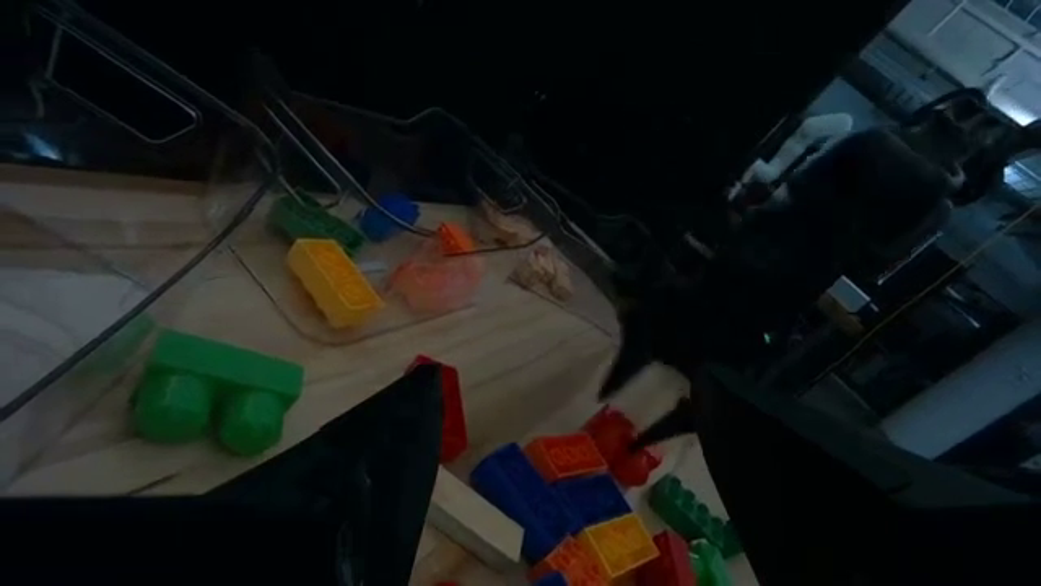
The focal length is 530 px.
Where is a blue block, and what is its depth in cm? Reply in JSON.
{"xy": [508, 481], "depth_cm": 32.6}
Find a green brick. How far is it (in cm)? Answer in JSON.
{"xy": [298, 218], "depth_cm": 39.6}
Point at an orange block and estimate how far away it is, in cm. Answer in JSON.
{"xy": [565, 456], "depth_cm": 37.3}
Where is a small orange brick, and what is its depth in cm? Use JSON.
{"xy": [615, 539], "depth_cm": 34.5}
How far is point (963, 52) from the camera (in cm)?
301.4
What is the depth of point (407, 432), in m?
0.080
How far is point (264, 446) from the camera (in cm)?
25.3
